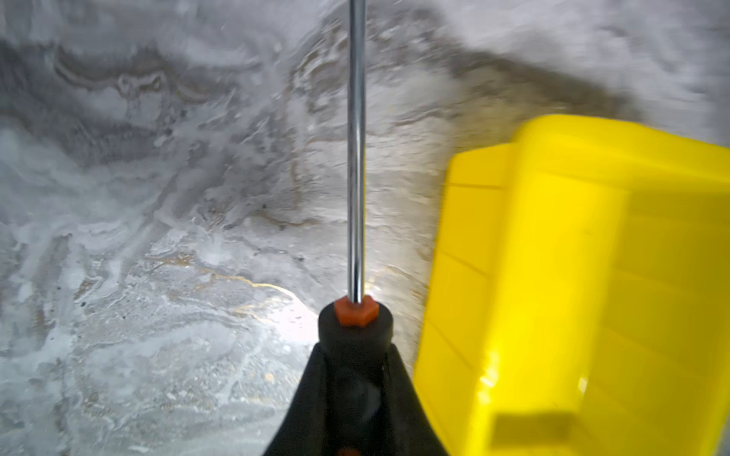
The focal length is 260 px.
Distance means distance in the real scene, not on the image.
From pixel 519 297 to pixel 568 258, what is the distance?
0.051 m

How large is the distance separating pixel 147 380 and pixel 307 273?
0.117 m

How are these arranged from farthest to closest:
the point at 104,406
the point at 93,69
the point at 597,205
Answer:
1. the point at 597,205
2. the point at 104,406
3. the point at 93,69

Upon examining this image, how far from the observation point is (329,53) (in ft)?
0.523

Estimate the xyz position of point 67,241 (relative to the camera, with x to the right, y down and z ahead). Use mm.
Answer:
(-168, 13, 146)

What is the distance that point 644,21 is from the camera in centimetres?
19.9

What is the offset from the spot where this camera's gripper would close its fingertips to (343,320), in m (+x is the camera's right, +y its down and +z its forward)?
(-0.005, -0.019, -0.010)

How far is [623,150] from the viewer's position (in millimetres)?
121

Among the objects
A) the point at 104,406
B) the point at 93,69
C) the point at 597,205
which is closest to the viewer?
the point at 93,69

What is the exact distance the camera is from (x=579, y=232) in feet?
0.666

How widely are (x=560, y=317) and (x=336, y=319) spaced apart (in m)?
0.218

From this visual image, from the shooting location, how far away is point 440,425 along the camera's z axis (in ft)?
0.473

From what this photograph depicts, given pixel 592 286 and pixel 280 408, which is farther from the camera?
pixel 592 286

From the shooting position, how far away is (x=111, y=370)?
15.8 centimetres

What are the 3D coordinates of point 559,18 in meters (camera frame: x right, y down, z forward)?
(0.146, -0.136, 0.185)

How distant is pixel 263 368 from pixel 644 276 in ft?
0.930

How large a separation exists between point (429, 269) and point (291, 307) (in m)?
0.102

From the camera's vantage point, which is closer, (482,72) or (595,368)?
(482,72)

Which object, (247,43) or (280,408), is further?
(280,408)

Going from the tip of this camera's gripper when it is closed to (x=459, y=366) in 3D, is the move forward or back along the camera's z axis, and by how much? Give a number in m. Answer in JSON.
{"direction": "forward", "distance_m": 0.040}

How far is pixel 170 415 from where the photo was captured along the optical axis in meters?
0.167

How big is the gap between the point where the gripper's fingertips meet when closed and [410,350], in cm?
11.4

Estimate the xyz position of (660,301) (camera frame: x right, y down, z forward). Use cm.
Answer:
(21.1, 5.5, 17.9)

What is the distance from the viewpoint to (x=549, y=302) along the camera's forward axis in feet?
0.677

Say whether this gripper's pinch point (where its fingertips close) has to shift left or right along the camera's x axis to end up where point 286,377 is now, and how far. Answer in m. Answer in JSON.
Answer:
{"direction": "left", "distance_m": 0.051}

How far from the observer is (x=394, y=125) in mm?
172

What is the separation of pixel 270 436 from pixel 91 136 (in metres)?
0.211
